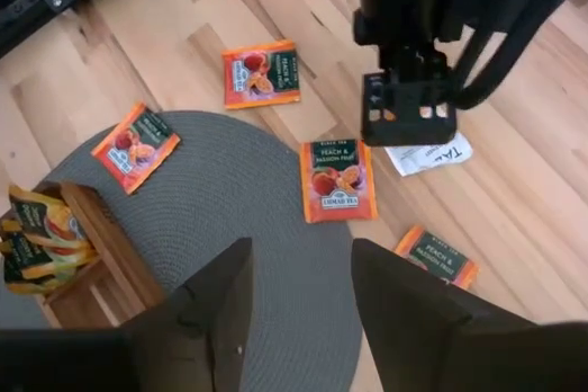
> Going sideways from the right border of the picture to the orange peach-and-passion-fruit tea sachet @ (137, 145), would the path cross the white Tazo sachet @ (415, 159)'s horizontal position?
Yes.
> To put the white Tazo sachet @ (415, 159) on the opposite side of the orange peach-and-passion-fruit tea sachet @ (137, 145) in the camera's view, should it be moved right or left?
Left.
